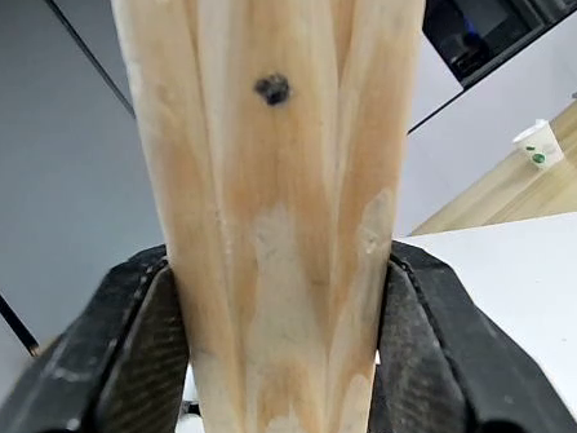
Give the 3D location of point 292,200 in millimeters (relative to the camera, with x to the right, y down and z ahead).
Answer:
(1, -3, 68)

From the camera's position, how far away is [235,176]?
2.60 inches

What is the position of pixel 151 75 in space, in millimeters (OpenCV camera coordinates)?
(-22, -22, 63)

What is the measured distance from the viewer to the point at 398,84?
0.07 metres

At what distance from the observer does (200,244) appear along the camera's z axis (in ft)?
0.23

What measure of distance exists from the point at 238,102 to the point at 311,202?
2.0 centimetres

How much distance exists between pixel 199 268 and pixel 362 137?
0.123 ft

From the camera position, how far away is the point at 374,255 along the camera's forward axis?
2.97 inches

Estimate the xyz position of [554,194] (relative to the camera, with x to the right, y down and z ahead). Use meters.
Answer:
(0.464, -0.037, 0.707)

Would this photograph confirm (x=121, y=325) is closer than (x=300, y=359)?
Yes

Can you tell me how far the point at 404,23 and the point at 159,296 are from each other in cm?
6.2

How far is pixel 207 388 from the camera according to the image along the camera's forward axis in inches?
3.35

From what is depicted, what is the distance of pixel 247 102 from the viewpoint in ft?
0.21

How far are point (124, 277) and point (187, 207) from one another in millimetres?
18

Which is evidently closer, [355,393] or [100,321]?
[100,321]

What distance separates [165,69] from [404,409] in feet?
0.23

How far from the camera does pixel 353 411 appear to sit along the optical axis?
0.301 ft

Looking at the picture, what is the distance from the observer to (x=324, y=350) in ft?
0.27

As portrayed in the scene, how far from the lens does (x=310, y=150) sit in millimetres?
66

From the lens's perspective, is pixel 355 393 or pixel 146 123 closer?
pixel 146 123

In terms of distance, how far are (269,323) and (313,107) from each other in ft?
0.14
